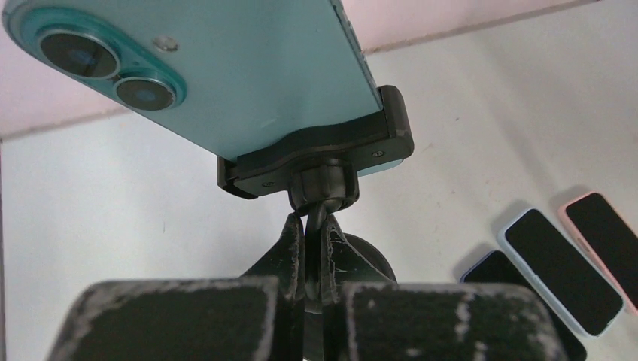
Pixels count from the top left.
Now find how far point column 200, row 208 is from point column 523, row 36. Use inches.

about 23.7 in

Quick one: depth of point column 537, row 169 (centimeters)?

about 45.6 cm

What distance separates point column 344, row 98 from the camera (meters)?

about 0.109 m

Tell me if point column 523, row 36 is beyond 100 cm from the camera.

no

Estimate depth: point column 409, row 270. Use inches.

about 15.1 in

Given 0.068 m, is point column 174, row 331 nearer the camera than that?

yes

